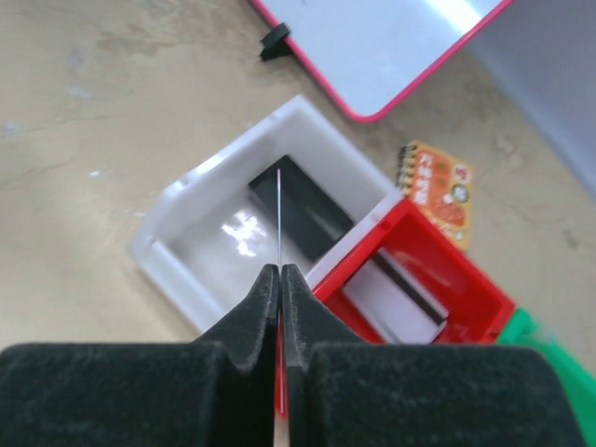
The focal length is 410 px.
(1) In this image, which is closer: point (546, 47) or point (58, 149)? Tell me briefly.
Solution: It looks like point (58, 149) is nearer.
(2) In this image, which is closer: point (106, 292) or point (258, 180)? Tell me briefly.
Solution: It looks like point (106, 292) is nearer.
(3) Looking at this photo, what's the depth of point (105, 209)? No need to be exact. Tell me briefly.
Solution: Estimated at 0.34 m.
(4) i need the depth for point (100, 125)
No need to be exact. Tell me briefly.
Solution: Its depth is about 0.36 m.
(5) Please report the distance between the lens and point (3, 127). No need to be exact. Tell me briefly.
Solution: Around 0.34 m.
